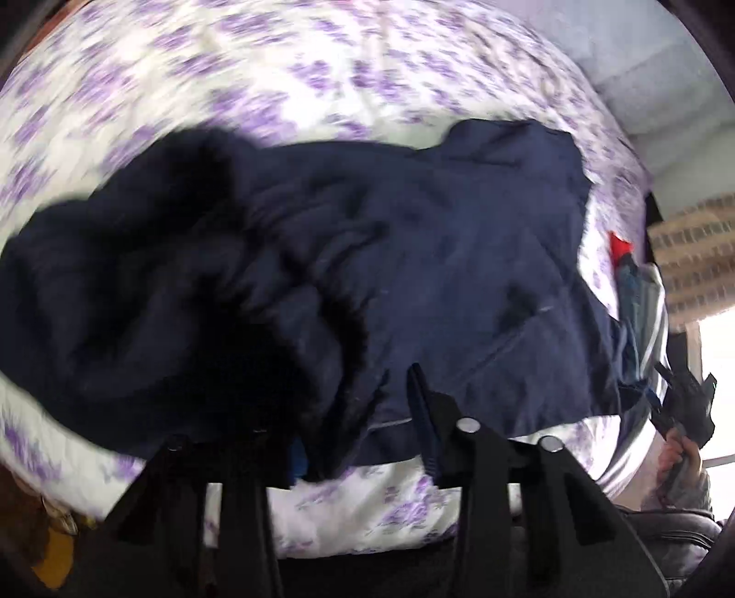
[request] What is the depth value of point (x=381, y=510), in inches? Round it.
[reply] 6 in
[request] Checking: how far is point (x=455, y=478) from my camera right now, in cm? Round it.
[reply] 6 cm
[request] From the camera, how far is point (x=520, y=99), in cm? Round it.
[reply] 41 cm
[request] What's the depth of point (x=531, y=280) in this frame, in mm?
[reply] 215 mm
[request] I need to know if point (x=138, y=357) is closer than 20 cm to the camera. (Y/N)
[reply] Y
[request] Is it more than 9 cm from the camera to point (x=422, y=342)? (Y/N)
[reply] Y
